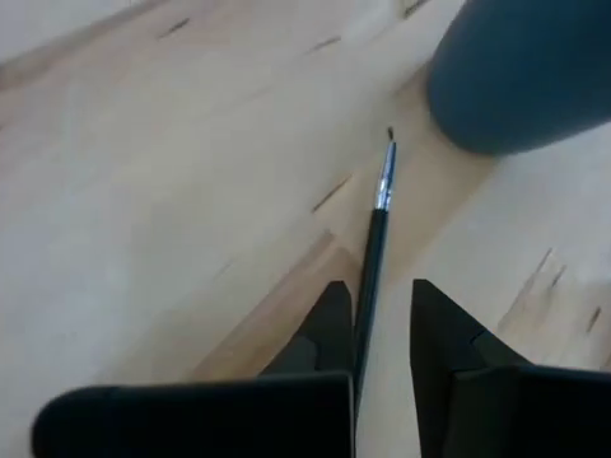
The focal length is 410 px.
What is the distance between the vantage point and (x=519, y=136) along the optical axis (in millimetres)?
139

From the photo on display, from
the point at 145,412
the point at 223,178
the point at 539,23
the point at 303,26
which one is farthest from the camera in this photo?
the point at 303,26

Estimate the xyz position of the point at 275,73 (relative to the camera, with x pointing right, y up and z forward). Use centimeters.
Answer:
(-1.1, 5.6, 15.1)

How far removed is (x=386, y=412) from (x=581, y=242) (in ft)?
0.406

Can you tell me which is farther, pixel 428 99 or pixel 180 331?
pixel 428 99

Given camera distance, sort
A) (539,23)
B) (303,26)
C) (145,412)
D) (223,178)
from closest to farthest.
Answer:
(145,412) → (539,23) → (223,178) → (303,26)

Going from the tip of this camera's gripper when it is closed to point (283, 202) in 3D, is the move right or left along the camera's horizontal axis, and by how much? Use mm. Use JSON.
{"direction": "left", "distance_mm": 26}

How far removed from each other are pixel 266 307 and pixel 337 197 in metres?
0.046

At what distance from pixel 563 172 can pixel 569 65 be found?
10.1cm

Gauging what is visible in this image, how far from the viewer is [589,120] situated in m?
0.119

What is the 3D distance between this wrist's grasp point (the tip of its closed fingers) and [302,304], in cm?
3.2

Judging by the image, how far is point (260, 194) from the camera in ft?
0.451

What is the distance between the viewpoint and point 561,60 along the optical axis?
0.103 meters

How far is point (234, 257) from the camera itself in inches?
5.12

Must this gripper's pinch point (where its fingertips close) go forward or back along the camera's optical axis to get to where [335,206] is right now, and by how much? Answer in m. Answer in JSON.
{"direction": "forward", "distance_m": 0.037}

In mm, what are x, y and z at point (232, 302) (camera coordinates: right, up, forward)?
(-22, -22, 126)

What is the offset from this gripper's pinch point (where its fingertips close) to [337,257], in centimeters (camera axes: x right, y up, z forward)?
(-0.7, 1.0, 3.2)

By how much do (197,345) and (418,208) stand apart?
9.2cm

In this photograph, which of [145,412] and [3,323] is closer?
[145,412]

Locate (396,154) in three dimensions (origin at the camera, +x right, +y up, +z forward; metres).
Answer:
(0.036, 0.029, 0.158)

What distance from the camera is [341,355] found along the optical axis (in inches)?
2.62

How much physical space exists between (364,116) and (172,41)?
0.072 m

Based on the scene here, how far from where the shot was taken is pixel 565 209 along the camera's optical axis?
18.2 centimetres

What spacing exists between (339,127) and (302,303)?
0.218ft

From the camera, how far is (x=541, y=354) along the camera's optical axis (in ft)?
0.516

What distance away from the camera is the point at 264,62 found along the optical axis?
0.150 m

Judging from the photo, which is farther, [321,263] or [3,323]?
[321,263]
